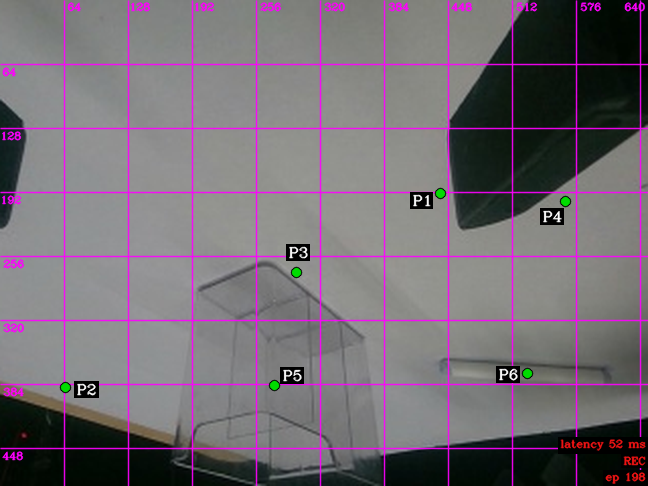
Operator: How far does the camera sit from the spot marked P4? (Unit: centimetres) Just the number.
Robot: 22.4
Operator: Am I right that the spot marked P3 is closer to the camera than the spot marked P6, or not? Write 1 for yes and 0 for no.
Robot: 1
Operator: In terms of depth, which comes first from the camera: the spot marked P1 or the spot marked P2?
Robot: spot marked P1
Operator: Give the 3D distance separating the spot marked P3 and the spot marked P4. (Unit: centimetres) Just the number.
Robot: 14.5
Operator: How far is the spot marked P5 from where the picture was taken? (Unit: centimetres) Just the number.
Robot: 20.8
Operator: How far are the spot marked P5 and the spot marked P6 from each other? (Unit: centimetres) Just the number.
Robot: 25.6
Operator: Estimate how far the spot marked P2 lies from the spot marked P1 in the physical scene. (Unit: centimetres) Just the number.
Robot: 39.0
